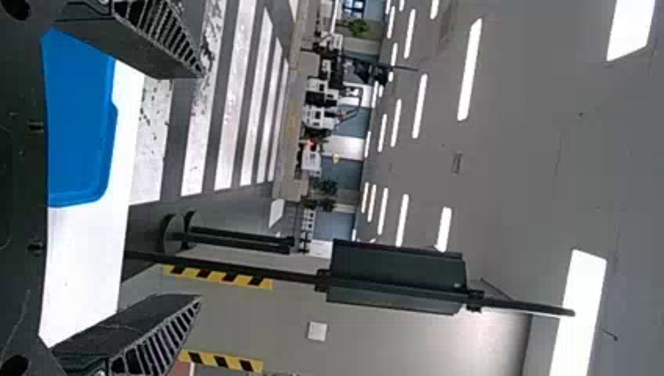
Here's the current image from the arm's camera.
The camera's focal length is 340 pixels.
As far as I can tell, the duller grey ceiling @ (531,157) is 2.66 metres from the camera.
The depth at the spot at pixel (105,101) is 0.40 metres.
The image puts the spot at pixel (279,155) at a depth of 6.59 metres.
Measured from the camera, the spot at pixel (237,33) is 3.18 metres away.
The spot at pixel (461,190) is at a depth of 3.96 metres.
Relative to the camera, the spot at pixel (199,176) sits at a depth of 2.78 metres.
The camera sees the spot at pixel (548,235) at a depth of 2.32 metres.
